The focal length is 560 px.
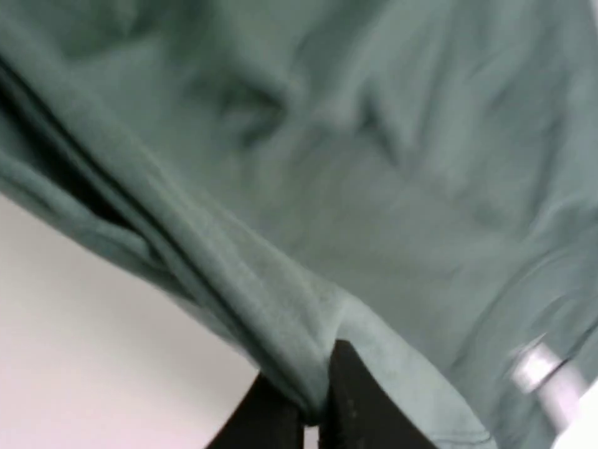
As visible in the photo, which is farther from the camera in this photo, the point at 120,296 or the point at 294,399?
the point at 120,296

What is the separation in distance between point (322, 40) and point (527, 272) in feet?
0.58

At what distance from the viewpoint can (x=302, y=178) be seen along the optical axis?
0.29 meters

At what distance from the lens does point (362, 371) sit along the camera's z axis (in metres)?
0.10

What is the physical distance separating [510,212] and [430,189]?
0.05 m

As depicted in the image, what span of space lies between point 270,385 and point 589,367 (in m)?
0.32

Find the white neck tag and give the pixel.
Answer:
[535, 367]

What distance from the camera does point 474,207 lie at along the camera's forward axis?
31.6cm

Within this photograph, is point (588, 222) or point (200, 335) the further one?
point (588, 222)

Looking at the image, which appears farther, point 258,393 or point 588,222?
point 588,222

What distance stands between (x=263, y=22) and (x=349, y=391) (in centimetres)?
22.2

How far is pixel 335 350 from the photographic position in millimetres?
108

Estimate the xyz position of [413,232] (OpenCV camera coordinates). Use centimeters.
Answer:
(6.1, 0.4, 30.4)

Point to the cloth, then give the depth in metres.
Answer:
(380, 188), 0.300 metres

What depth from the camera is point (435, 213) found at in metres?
0.31

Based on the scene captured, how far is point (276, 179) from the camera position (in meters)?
0.28

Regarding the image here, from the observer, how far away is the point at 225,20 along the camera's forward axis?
0.27 metres

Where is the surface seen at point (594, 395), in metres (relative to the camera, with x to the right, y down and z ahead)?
(0.187, 0.108, 0.360)

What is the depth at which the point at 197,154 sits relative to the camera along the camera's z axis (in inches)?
10.75
